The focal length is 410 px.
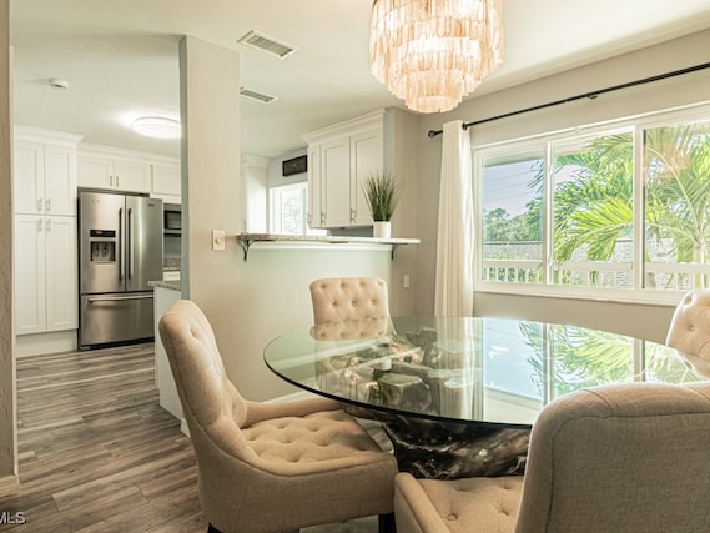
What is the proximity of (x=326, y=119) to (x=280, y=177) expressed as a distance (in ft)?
5.73

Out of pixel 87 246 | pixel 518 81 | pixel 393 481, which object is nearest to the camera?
pixel 393 481

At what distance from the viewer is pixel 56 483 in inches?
77.7

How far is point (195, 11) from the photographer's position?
7.23ft

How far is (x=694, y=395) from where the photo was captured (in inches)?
21.4

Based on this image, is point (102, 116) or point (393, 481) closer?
point (393, 481)

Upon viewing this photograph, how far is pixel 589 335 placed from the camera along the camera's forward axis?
7.06ft

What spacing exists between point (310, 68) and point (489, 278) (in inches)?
88.5

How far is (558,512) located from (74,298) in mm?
5408

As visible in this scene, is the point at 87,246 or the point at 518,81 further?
the point at 87,246

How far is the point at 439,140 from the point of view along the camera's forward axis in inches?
149

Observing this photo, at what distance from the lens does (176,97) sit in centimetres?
342

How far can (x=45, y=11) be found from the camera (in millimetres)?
2145

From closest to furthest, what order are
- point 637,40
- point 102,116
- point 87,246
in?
point 637,40 < point 102,116 < point 87,246

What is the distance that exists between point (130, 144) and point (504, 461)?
17.4ft

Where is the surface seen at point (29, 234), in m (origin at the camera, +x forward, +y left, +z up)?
(4.31, 3.57, 0.36)

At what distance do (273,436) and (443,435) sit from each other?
0.59m

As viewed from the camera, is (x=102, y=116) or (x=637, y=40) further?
(x=102, y=116)

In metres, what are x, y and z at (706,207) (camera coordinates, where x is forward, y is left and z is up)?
(2.62, -2.18, 0.36)

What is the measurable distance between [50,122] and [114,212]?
1.15m

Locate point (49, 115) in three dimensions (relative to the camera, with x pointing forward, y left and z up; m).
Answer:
(3.83, 2.97, 1.47)

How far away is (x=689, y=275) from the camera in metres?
2.67

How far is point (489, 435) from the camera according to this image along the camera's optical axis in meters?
1.30
